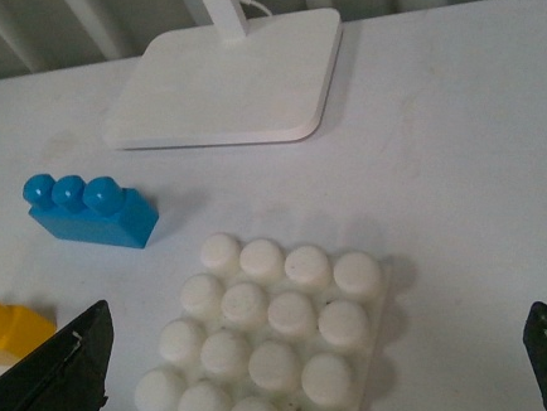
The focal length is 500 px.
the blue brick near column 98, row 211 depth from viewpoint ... 0.35 m
